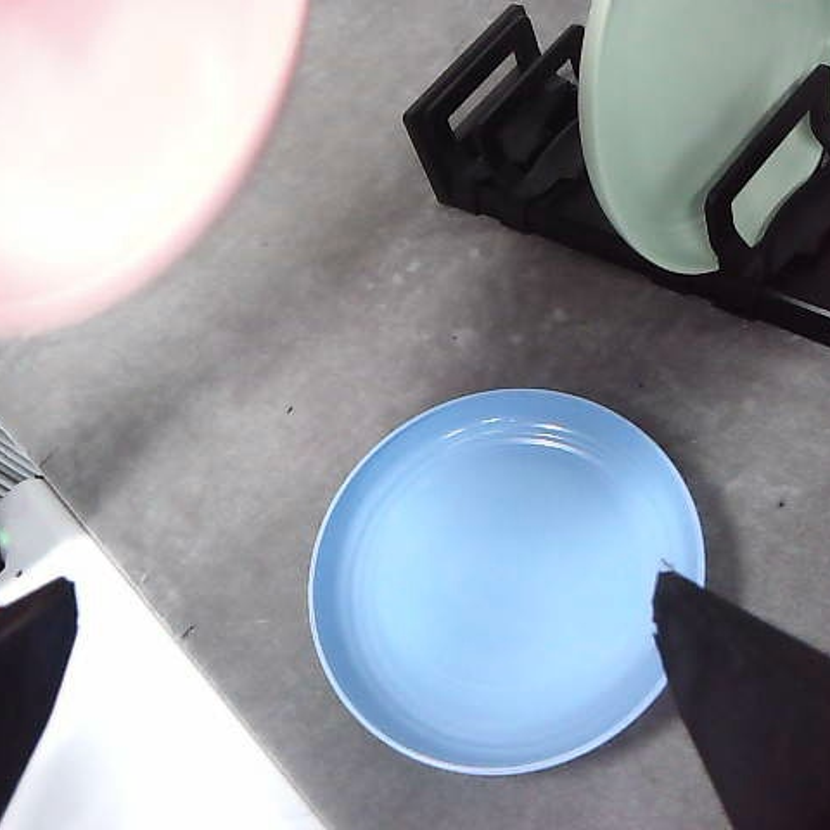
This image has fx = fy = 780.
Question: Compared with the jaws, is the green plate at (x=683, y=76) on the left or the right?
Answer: Right, judging by the image.

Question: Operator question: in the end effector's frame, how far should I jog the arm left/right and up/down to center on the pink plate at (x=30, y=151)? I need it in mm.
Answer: Aligning the claw with the pink plate at (x=30, y=151) in the gripper frame takes 127 mm left and 57 mm up.

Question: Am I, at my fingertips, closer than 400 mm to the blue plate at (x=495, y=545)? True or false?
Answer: true

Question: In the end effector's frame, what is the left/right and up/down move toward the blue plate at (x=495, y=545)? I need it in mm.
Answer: The gripper should go 68 mm right and 141 mm down.

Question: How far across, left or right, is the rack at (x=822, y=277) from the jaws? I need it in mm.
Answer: For the rack at (x=822, y=277): 239 mm right.

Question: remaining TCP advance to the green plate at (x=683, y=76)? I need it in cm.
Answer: 31.5 cm from the fingertips.

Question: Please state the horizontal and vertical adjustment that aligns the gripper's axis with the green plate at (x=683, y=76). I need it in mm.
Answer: It's 157 mm right and 87 mm up.

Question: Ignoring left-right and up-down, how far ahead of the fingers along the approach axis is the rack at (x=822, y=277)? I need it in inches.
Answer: I'd say 12.0 in.

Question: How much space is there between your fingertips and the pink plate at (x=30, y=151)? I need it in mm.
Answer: That's about 250 mm.

